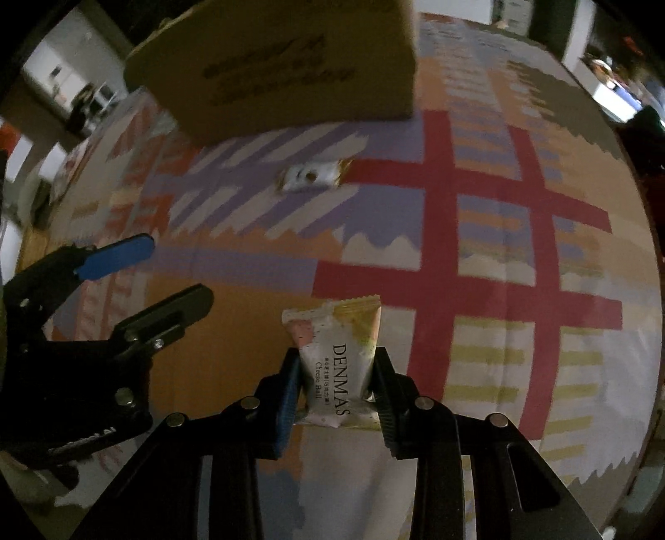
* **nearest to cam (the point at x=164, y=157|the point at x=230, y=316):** the point at x=230, y=316
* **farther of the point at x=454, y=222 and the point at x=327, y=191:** the point at x=327, y=191
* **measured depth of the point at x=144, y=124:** 0.315m
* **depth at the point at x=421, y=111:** 0.189m
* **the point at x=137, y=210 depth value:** 0.237m
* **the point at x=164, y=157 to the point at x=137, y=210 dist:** 0.081m
